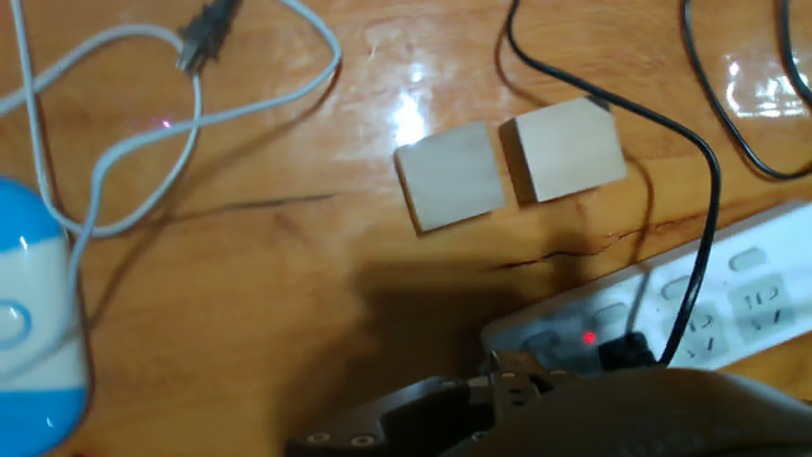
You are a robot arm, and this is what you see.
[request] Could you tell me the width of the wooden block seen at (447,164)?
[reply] 5.0 centimetres
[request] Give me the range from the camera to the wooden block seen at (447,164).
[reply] 30.3 centimetres
